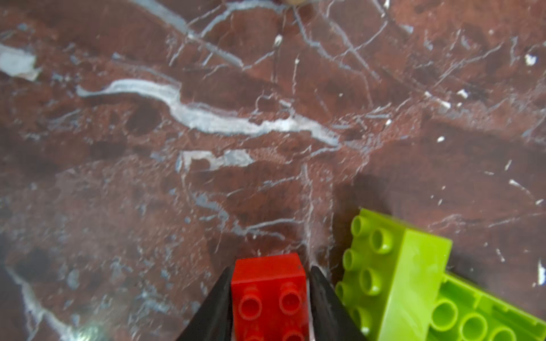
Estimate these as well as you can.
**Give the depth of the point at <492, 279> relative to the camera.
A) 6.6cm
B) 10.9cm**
B) 10.9cm

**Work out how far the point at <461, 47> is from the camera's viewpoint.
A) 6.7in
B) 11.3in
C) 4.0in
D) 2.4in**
C) 4.0in

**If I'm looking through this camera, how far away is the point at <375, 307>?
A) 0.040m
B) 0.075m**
B) 0.075m

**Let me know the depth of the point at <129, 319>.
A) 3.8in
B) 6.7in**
A) 3.8in

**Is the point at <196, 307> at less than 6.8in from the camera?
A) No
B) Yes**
B) Yes

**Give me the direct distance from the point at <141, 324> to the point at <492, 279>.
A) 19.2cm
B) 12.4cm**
A) 19.2cm

